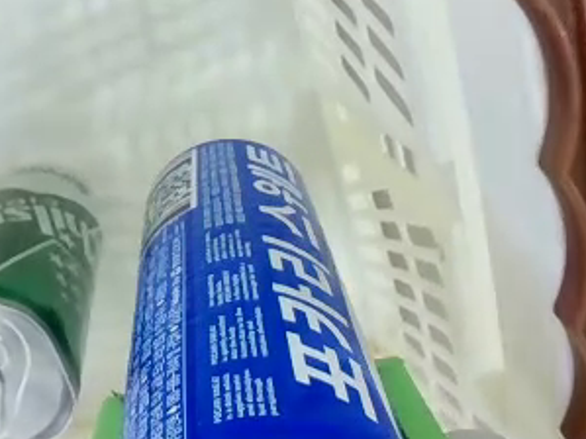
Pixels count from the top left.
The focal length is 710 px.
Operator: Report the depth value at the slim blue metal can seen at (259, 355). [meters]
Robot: 0.119 meters
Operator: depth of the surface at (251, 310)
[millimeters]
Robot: 129 millimeters
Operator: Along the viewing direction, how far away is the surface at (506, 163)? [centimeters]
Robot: 12.2 centimeters
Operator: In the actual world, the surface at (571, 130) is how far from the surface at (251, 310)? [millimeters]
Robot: 65 millimeters
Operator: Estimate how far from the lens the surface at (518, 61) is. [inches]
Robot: 4.1 inches
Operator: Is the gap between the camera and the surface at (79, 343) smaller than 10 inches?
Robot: Yes
